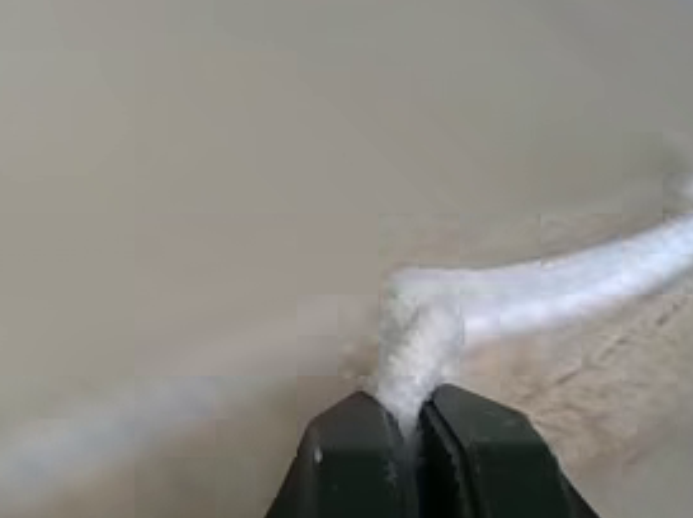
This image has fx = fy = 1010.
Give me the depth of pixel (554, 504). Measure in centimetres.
7.3
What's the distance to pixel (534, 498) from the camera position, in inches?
2.9
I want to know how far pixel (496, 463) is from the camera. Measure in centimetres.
7.6
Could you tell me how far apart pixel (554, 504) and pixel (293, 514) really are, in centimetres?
1.9
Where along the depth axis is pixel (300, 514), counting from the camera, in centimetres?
7.1
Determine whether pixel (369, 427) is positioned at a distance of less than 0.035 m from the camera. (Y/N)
N
